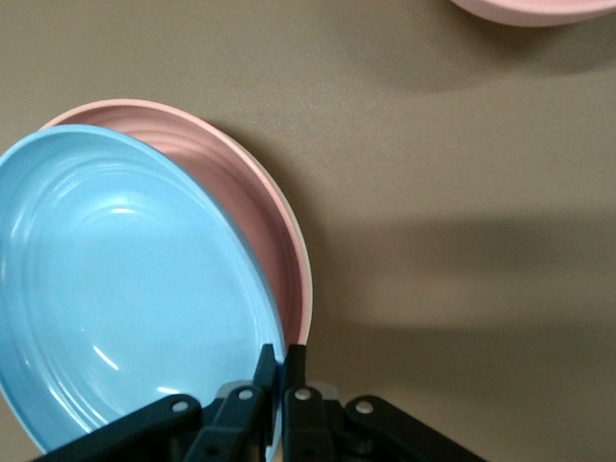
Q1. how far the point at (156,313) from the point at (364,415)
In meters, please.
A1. roughly 0.111 m

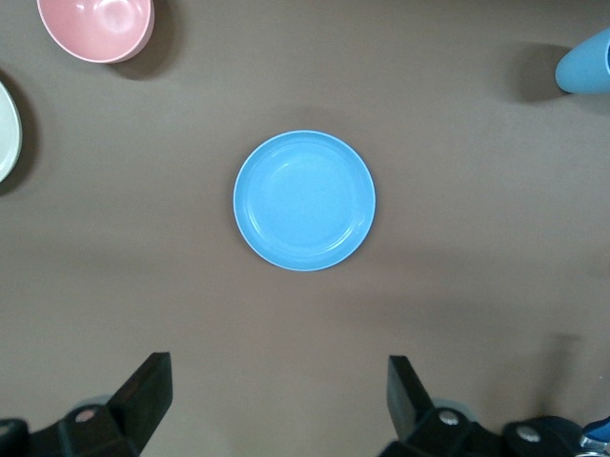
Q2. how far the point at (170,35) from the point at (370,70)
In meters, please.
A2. roughly 0.274 m

